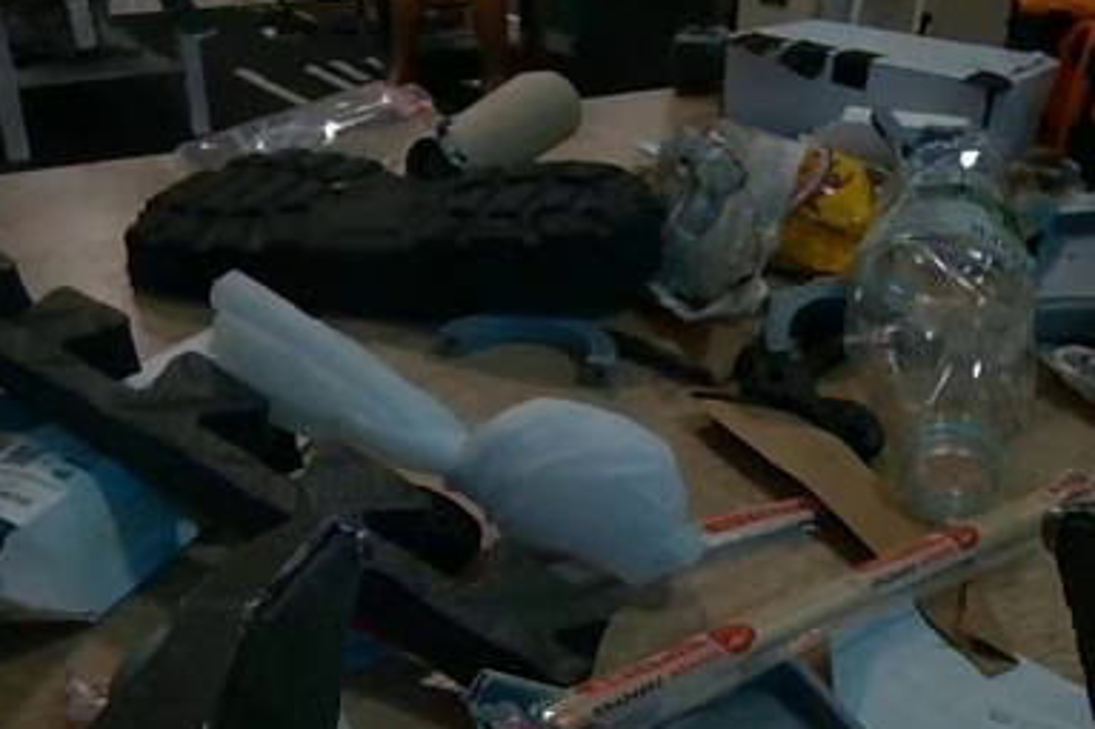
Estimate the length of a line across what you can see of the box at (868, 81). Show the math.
Actual size: about 18.0 cm
Endpoints: (728, 74), (1048, 90)
Apparent size = sqrt((1048 - 728)^2 + (90 - 74)^2) = 320 px
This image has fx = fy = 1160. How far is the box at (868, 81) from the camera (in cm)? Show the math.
Depth = focal length * actual size / apparent size = 1160 * 18.0 / 320 = 65.2 cm
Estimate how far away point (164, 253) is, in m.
0.439
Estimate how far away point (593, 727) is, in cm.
23.1
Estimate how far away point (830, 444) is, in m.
0.354
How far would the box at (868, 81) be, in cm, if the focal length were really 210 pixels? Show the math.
Depth = focal length * actual size / apparent size = 210 * 18.0 / 320 = 11.8 cm
